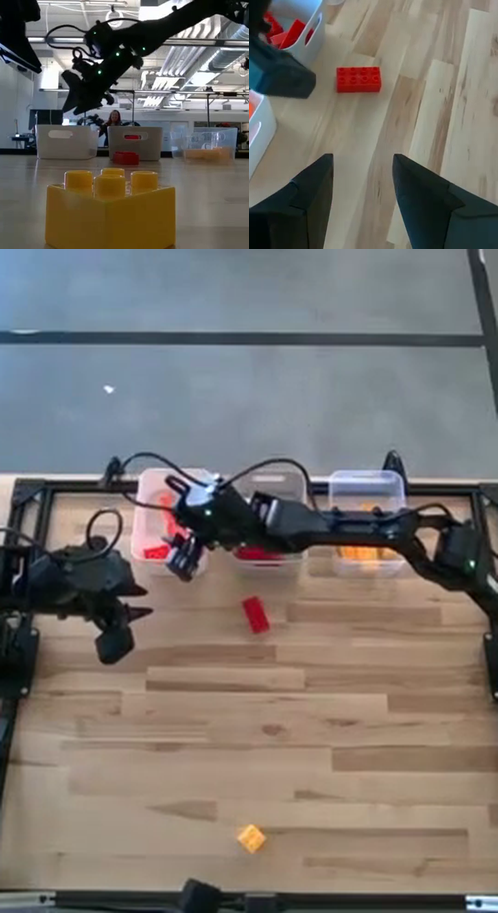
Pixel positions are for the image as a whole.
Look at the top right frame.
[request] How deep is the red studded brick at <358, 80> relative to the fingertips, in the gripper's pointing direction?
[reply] Roughly 0.224 m.
